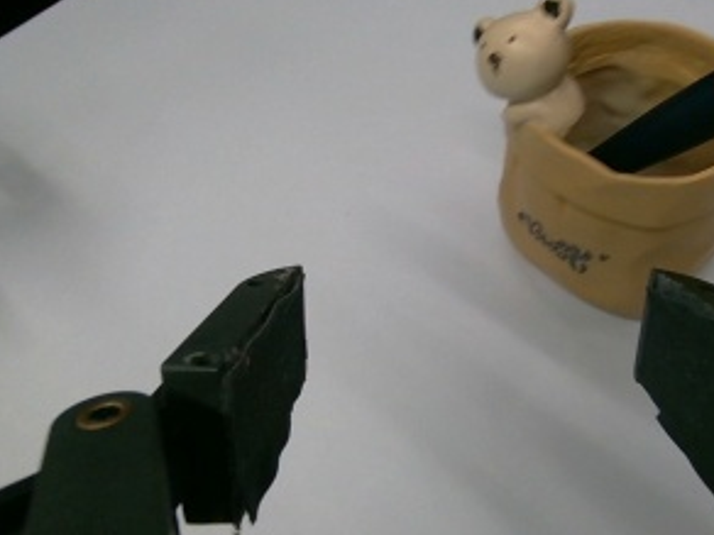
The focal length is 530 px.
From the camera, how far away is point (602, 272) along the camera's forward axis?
170mm

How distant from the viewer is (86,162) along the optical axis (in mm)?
365

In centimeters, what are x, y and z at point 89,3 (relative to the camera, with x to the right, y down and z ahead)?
(-24.2, -24.1, 51.1)

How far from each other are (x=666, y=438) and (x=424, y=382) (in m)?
0.084

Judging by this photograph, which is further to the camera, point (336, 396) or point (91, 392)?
point (91, 392)

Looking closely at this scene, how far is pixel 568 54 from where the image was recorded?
0.474 feet

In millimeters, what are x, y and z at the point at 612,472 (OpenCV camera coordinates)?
(81, 66, 161)

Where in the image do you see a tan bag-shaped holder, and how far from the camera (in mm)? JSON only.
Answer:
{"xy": [624, 230], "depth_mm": 150}

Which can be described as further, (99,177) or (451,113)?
(99,177)

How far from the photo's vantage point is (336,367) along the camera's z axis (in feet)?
0.709

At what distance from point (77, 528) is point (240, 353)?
0.026m

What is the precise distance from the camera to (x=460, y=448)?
18.2 centimetres

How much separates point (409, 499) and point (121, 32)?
1.445 feet

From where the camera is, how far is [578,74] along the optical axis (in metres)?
0.179

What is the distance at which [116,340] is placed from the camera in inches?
10.53

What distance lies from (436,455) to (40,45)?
0.502 metres

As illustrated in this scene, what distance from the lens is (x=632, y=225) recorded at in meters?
0.147

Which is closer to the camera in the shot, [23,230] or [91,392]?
[91,392]
